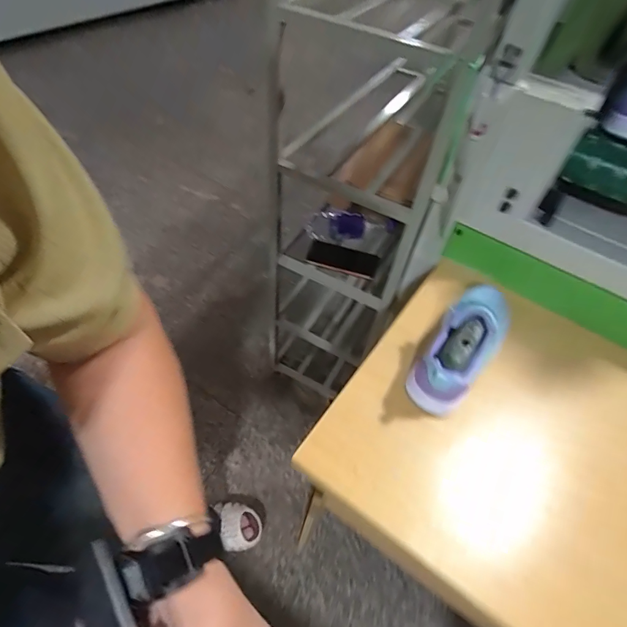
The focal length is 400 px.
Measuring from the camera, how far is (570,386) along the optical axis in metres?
0.57

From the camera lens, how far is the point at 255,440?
1.28 meters

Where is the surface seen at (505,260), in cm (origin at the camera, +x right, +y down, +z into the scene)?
(32.9, -9.1, 68.0)

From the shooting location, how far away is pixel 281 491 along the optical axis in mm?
1178

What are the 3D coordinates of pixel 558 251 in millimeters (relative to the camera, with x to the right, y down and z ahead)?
(382, -97, 619)

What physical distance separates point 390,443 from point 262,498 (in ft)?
2.60

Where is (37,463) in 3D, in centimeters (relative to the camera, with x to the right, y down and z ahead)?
(-33.5, 18.3, 48.2)

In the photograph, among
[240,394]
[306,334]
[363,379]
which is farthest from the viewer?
[240,394]

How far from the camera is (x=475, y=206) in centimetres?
64.0

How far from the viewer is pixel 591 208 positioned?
0.65m

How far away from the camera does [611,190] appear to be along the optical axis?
22.30 inches

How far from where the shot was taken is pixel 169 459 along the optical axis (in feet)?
1.05

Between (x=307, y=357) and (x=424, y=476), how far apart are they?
93.6cm

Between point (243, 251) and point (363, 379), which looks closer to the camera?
point (363, 379)

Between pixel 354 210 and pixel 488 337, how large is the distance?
1.746 ft

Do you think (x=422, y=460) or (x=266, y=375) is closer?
(x=422, y=460)

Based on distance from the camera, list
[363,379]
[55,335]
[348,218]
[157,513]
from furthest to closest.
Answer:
1. [348,218]
2. [363,379]
3. [157,513]
4. [55,335]

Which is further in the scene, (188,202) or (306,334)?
(188,202)

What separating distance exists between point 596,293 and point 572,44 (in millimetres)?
393

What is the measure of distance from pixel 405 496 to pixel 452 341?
0.652ft

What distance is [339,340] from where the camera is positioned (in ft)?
4.12

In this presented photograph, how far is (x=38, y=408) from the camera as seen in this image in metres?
0.49

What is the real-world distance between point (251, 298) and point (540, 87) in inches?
49.68
